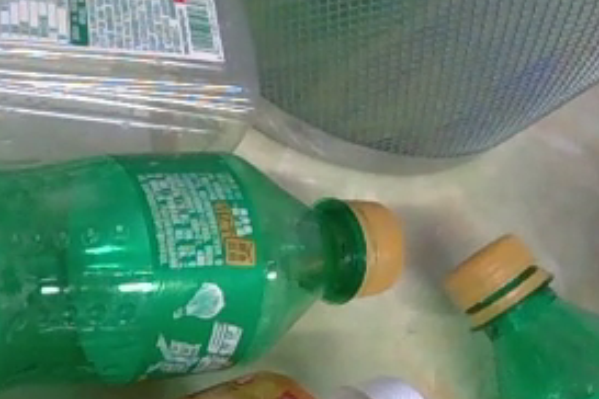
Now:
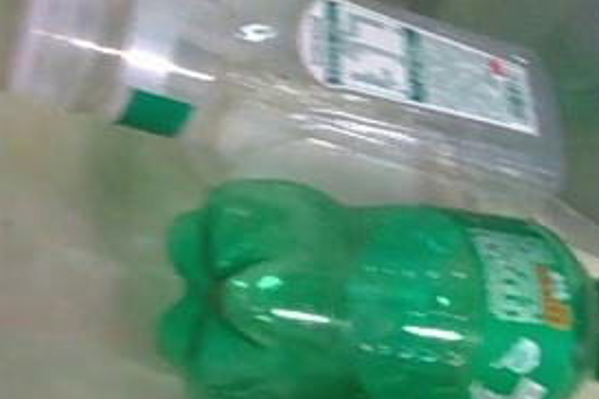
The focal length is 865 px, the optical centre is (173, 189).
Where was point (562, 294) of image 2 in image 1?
[245, 229]
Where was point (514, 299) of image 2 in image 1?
[189, 243]
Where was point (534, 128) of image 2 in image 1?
[221, 55]
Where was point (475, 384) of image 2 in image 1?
[162, 338]
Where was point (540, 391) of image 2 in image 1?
[237, 332]
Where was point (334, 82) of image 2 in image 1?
out of view
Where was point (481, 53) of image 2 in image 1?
out of view
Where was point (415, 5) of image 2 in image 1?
out of view
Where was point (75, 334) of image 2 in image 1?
out of view
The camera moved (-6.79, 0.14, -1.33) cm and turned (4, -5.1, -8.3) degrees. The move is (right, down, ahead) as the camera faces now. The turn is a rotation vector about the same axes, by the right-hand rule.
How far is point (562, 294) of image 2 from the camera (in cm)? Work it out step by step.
In image 1: (245, 229)
Lens distortion: small
With the camera's turn undone = (245, 229) rotated by (-4, 5.1, 8.3) degrees = (313, 306)
Shift in x = 313 - 562 = -249 px
Pixels from centre = 313 - 173 = 140 px
Depth = (focal length * move right - pixels from centre * move ahead) / shift = (865 * (-6.79) - 140 * (-1.33)) / (-249) = (-5873.35 - (-186.2)) / (-249) = -5687.15 / (-249) = 22.8 cm
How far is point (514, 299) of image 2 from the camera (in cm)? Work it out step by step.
In image 1: (189, 243)
Lens distortion: small
With the camera's turn undone = (189, 243) rotated by (-4, 5.1, 8.3) degrees = (254, 312)
Shift in x = 254 - 514 = -260 px
Pixels from centre = 254 - 173 = 81 px
Depth = (focal length * move right - pixels from centre * move ahead) / shift = (865 * (-6.79) - 81 * (-1.33)) / (-260) = (-5873.35 - (-107.73)) / (-260) = -5765.62 / (-260) = 22.2 cm
